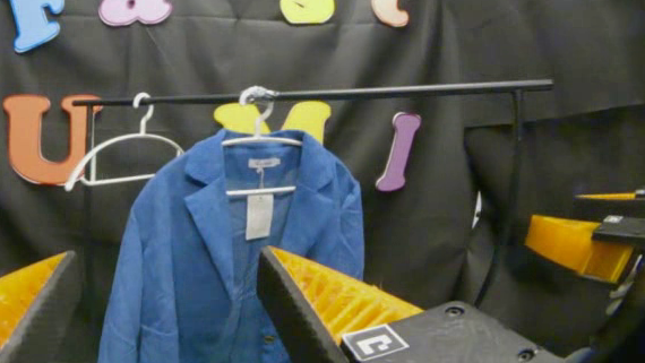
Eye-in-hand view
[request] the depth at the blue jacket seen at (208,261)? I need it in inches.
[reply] 21.0 in
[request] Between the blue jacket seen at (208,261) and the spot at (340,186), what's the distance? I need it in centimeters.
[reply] 25.8 cm
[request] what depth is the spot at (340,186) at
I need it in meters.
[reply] 0.635 m
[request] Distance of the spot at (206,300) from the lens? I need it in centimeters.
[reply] 55.1 cm
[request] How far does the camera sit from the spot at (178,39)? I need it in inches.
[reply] 34.8 in
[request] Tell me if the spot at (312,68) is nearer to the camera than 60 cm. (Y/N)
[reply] N
